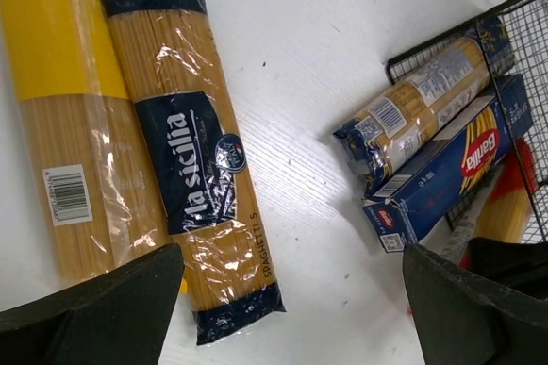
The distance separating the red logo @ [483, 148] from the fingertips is 324 millimetres.
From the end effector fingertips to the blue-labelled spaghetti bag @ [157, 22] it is 213 millimetres.
